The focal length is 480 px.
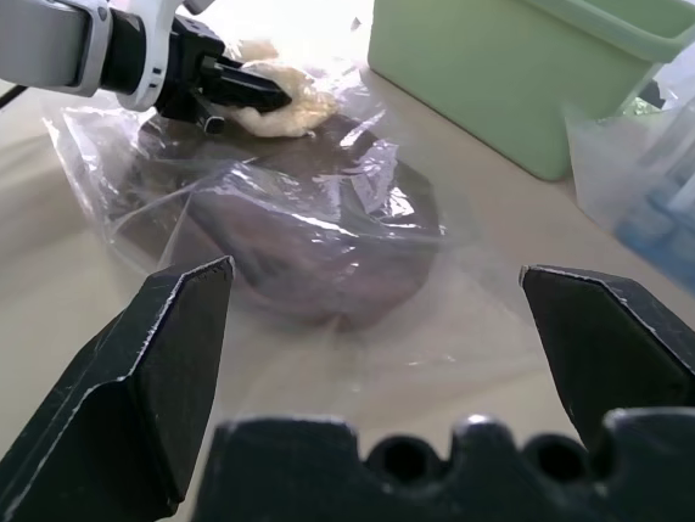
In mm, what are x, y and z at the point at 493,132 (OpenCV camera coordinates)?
(122, -108, 401)

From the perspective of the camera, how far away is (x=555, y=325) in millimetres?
88

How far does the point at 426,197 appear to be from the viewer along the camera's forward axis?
12.37 inches

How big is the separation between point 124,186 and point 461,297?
0.648ft

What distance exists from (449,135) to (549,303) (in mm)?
344

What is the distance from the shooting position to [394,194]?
0.993 ft

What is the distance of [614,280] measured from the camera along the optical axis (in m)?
0.07

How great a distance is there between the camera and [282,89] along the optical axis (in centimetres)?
31.5

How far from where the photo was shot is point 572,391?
0.08 metres

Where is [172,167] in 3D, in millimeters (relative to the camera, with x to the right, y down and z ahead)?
(-101, -54, 277)

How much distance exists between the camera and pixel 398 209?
291mm

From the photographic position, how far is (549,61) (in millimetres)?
340

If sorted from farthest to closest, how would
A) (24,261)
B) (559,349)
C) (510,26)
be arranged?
(510,26) → (24,261) → (559,349)

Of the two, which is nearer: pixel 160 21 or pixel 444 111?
pixel 160 21

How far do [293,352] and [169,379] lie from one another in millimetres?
166

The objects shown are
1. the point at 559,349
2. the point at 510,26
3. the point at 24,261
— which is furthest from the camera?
the point at 510,26

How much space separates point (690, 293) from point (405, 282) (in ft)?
0.73

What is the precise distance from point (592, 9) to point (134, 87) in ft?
0.95

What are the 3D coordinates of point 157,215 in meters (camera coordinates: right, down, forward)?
(-0.100, -0.024, 0.253)

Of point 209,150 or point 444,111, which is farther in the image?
point 444,111

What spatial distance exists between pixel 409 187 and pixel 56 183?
208 mm

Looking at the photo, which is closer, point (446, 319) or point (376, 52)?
point (446, 319)

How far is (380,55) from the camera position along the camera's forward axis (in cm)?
44.2
